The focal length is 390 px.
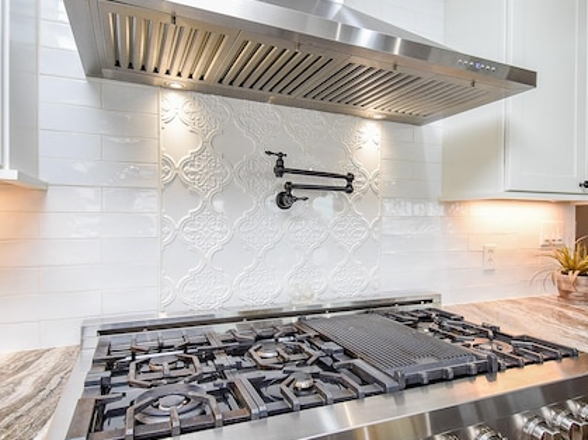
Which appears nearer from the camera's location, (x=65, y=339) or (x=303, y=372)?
(x=303, y=372)

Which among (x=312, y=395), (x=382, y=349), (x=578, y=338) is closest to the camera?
(x=312, y=395)

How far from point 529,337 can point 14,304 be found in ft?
5.06

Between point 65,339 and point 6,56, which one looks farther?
point 65,339

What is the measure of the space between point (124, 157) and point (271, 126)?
504 mm

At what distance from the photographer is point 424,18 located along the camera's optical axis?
1.72m

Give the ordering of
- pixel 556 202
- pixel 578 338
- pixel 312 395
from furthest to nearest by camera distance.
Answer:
1. pixel 556 202
2. pixel 578 338
3. pixel 312 395

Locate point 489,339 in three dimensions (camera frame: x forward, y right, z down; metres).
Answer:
(1.16, 0.59, 0.36)

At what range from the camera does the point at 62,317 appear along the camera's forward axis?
119cm

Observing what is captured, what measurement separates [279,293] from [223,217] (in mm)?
346

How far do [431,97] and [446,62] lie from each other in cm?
29

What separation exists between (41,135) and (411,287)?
1.44 meters

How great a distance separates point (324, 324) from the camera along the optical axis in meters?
1.27

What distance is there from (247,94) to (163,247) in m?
0.58

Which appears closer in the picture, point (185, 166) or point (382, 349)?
point (382, 349)

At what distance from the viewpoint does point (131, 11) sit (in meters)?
0.83

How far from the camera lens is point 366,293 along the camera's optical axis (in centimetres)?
159

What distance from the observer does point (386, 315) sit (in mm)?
1400

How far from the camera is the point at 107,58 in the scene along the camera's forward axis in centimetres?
110

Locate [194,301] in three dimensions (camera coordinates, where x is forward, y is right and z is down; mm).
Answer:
(1313, -330, 275)

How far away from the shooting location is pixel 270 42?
937 mm

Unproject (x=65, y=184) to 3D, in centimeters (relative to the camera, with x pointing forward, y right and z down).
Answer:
(119, -68, -11)

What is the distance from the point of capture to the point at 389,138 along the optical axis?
5.37 feet
